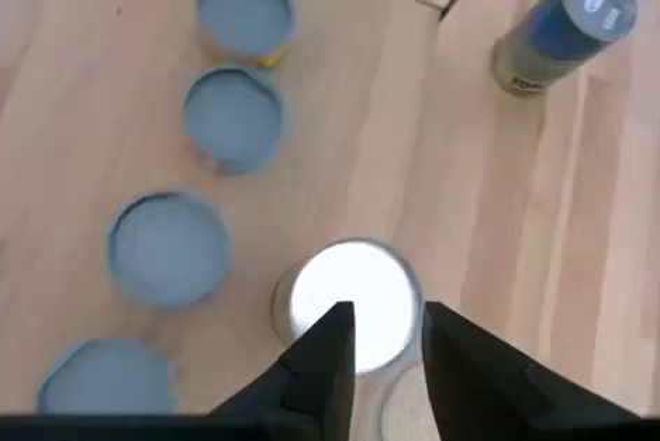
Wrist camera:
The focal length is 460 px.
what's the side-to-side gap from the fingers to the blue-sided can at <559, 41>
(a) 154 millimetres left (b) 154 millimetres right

b

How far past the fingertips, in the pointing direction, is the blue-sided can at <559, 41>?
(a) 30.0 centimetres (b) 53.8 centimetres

a

